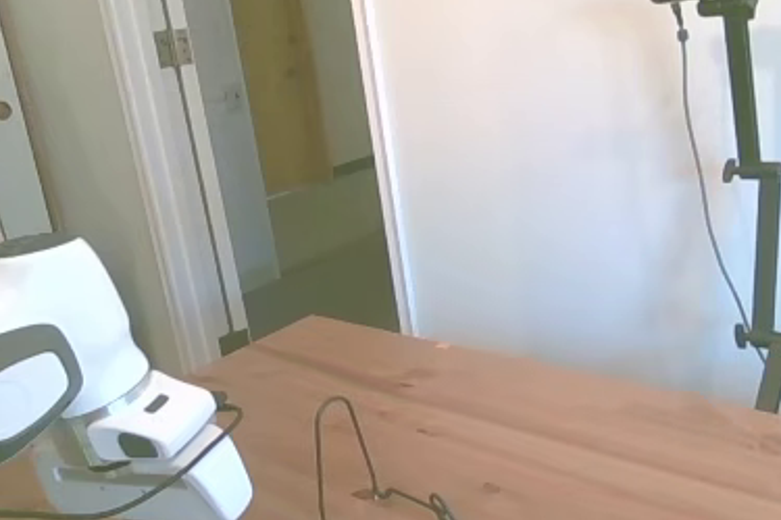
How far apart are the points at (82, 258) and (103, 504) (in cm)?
22.6
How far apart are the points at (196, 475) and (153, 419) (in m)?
0.054
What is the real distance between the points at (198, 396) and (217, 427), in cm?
2.9
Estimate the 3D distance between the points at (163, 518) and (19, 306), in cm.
21.9
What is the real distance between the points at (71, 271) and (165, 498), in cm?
19.9
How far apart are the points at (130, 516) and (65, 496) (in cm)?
6.1
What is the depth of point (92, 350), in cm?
60.9
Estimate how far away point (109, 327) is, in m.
0.619
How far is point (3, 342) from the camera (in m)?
0.546
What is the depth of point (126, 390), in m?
0.630
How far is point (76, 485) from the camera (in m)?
0.695
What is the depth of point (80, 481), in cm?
69.1
